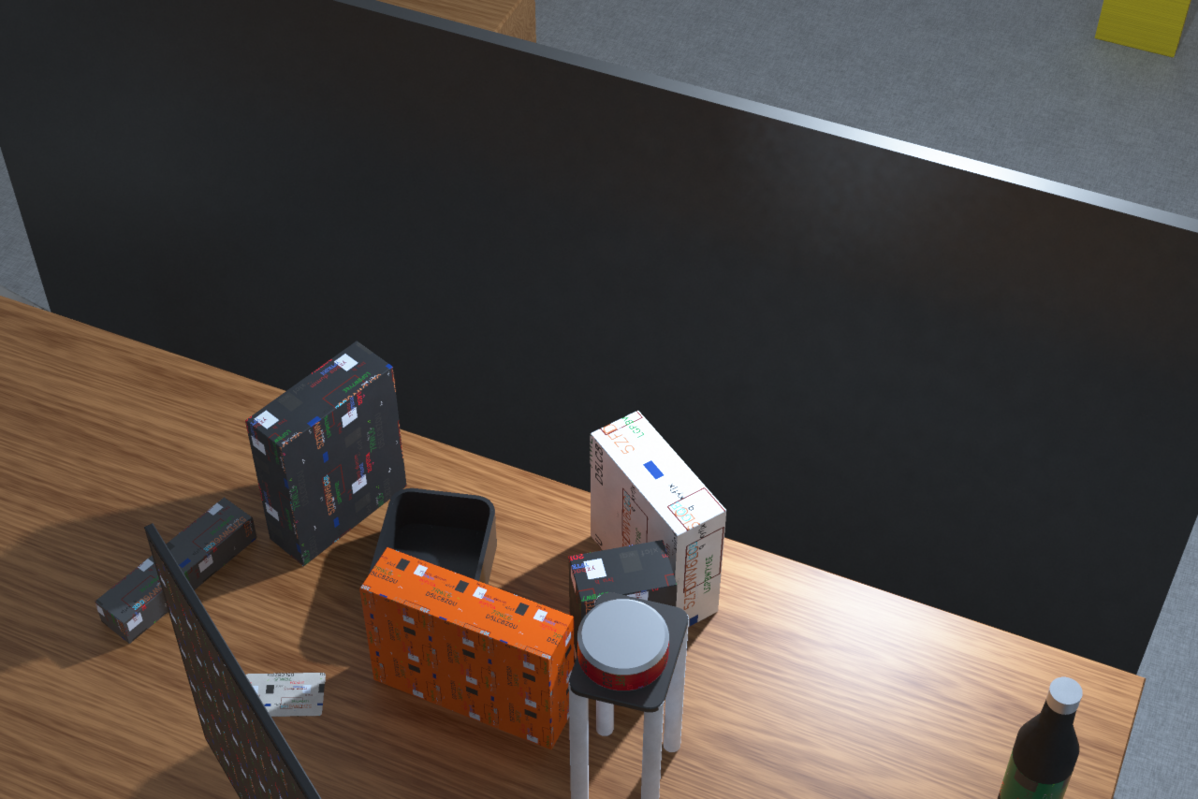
[request] which of the can and the box near (328,452) does the camera see from farther away
Answer in a sentence.
[reply] Ranking the can and the box near (328,452) by depth, the farther comes out as the box.
[request] What's the camera's distance to the bottle? Answer in a sentence.
[reply] The depth at the bottle is 5.8 ft.
[request] What's the grasp width for the can? Answer in a sentence.
[reply] To fit around the can, the fingers should spread 0.3 ft.
[request] The box near (328,452) — how wide is it in reality? Answer in a sentence.
[reply] The width of the box near (328,452) is 0.6 ft.
